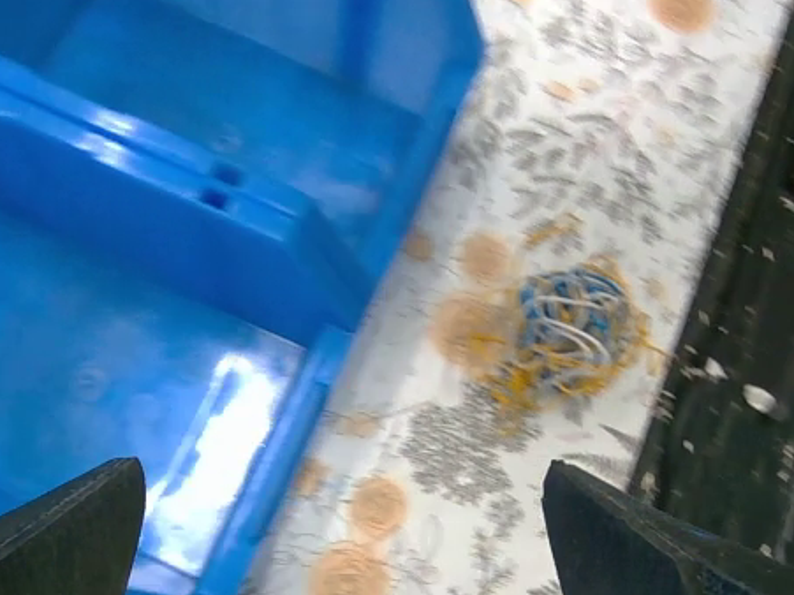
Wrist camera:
[request] Align with the blue bin near column 316, row 81: left or right?
[reply] Left for the blue bin near column 316, row 81.
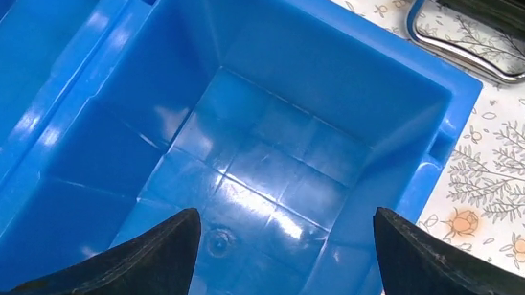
[request] Align with the blue bin near column 226, row 94: left or right?
[reply] Left for the blue bin near column 226, row 94.
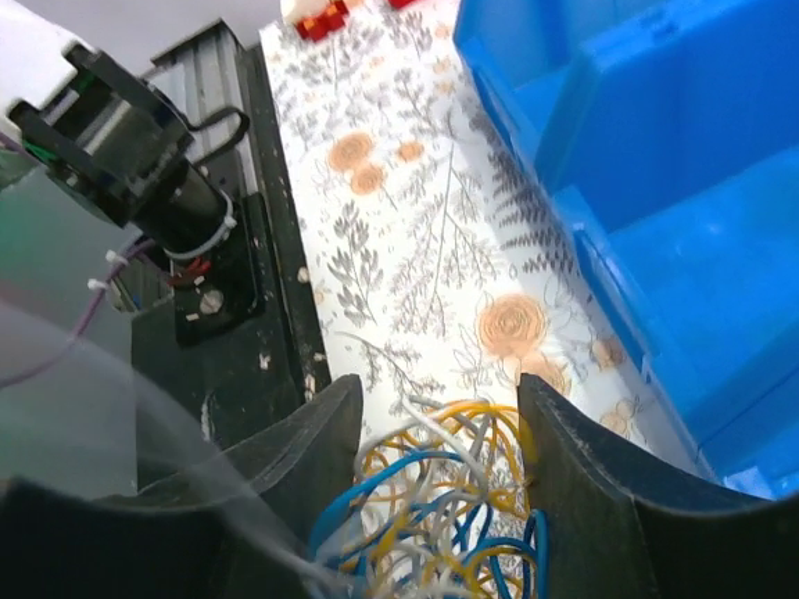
[request] Align with the blue bin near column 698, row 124: left or right?
[reply] Right for the blue bin.
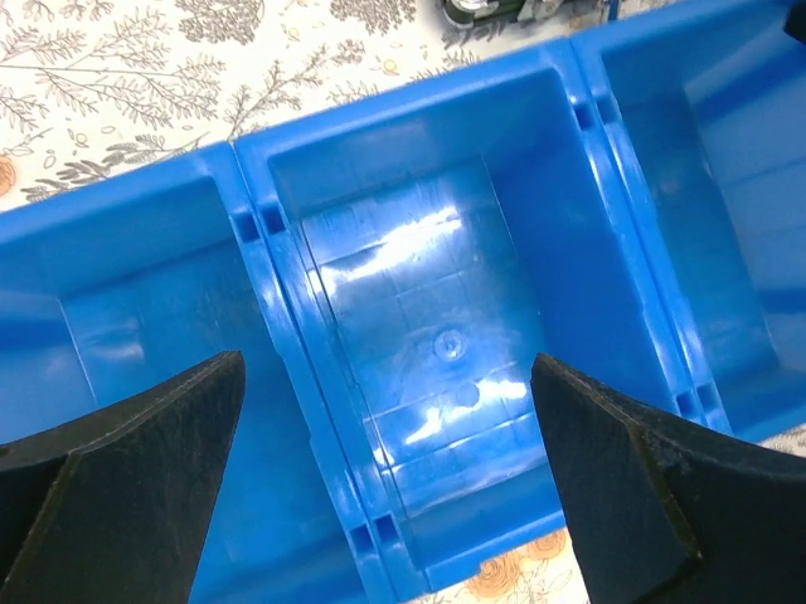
[request] Align with the blue bin near column 448, row 235: left or right?
[reply] Right for the blue bin near column 448, row 235.
